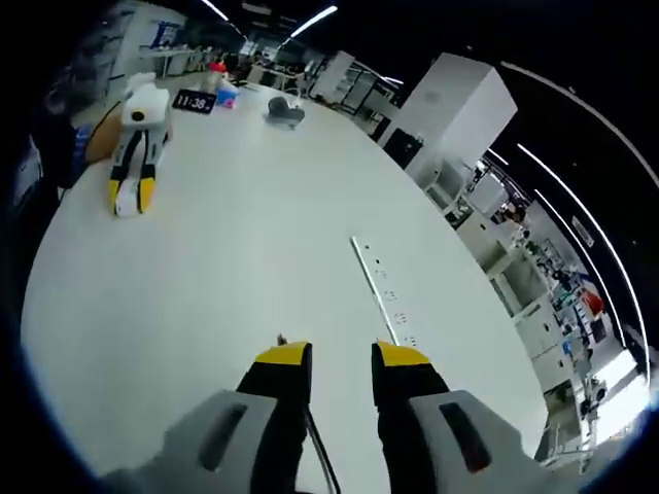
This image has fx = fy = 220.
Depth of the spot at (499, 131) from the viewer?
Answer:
Approx. 232 cm
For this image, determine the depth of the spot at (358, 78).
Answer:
Approx. 499 cm
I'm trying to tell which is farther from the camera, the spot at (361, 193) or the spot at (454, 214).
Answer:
The spot at (454, 214)
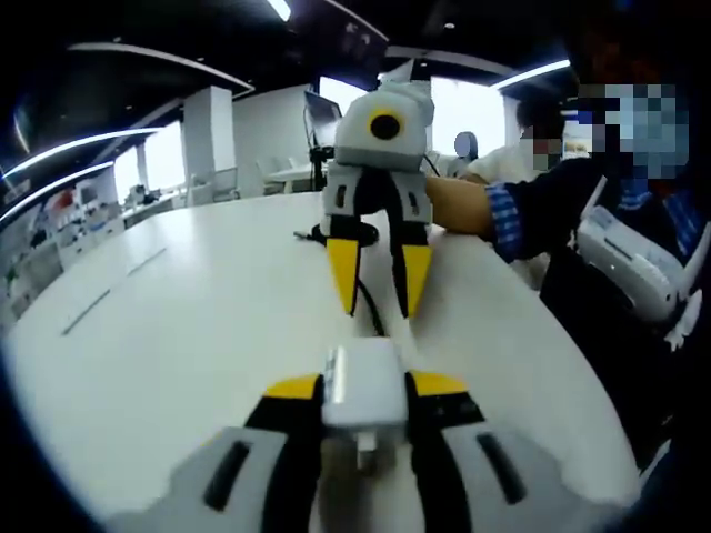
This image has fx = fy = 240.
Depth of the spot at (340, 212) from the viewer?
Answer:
Approx. 16 cm
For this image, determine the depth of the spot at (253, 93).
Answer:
Approx. 378 cm
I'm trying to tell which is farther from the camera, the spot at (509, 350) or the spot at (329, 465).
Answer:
The spot at (509, 350)
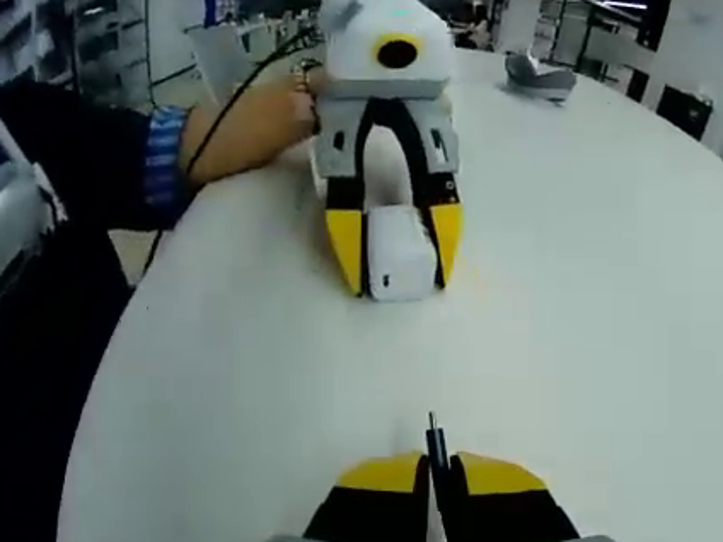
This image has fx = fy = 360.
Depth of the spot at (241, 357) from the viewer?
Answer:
Approx. 18 cm
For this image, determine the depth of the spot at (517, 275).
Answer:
Approx. 22 cm
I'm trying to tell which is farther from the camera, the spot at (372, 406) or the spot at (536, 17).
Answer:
The spot at (536, 17)
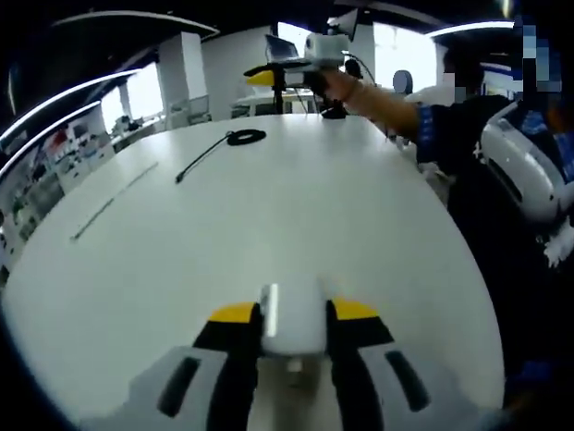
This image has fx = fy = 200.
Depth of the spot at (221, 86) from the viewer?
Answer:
Approx. 406 cm
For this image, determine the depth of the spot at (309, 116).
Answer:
Approx. 64 cm
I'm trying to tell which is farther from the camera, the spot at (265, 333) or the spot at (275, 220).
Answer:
The spot at (275, 220)
